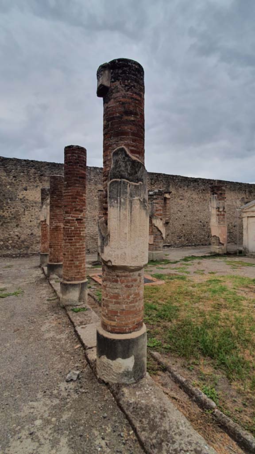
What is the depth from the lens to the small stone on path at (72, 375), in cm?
295.1
